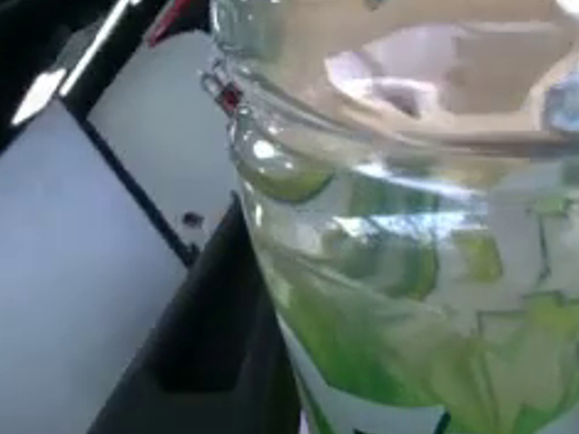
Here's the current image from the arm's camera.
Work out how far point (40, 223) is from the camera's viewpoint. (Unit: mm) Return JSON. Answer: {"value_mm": 785}
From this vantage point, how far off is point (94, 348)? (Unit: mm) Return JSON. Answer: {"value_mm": 795}
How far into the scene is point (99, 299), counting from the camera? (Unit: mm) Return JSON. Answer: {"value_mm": 776}
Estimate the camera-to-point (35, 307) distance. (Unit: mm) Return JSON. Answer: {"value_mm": 824}
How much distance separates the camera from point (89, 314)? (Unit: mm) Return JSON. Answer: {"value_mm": 787}
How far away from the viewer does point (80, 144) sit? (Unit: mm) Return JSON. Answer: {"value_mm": 726}
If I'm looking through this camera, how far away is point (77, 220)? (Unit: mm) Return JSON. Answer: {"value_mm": 764}
